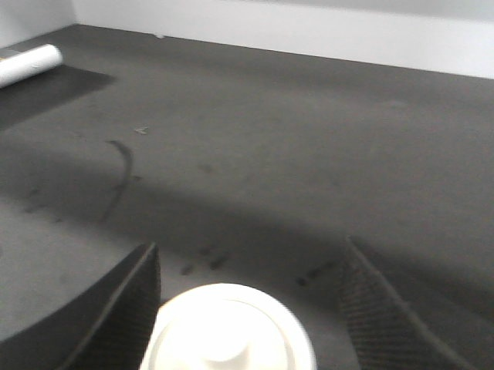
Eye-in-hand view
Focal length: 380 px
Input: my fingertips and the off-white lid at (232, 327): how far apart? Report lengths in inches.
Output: approx 2.6 inches
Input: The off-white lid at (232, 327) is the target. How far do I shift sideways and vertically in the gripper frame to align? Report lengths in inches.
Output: left 0.3 inches, down 2.2 inches
